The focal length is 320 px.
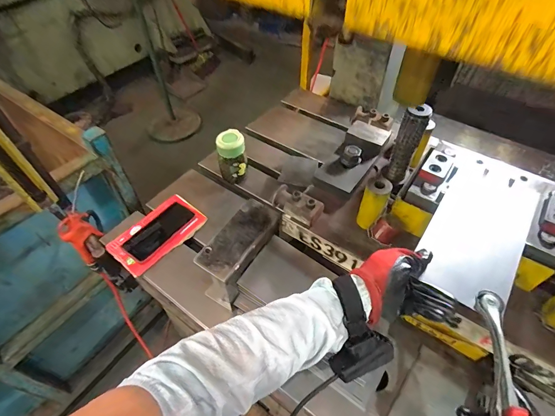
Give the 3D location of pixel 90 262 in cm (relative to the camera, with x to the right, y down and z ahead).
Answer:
(-44.5, 12.9, 76.9)

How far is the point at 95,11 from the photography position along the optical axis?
2.082 metres

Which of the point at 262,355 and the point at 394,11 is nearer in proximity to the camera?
the point at 394,11

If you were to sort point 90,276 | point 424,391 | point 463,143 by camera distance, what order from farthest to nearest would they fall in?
point 463,143 > point 90,276 > point 424,391

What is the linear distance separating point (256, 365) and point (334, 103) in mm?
915

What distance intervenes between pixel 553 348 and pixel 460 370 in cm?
13.4

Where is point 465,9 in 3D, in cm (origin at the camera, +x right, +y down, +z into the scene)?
(8.6, -9.1, 14.9)

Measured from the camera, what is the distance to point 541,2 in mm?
132

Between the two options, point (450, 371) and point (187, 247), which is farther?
point (187, 247)

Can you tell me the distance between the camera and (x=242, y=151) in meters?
0.776

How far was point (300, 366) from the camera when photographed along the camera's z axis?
13.53 inches

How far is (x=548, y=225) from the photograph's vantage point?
1.555 feet

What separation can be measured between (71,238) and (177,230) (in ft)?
0.731

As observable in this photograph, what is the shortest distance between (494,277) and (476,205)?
0.416 feet

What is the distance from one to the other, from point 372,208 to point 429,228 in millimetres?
96

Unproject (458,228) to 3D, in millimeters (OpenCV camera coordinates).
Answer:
(266, 30, 478)

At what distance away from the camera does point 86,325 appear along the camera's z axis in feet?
4.050

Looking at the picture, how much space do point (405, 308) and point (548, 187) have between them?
0.336 meters

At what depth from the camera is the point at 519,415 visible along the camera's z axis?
294 millimetres

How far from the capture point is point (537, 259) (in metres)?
0.466

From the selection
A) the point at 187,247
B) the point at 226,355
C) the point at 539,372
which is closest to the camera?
the point at 226,355

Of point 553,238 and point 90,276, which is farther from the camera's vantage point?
point 90,276

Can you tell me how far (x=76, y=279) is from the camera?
110.9 cm
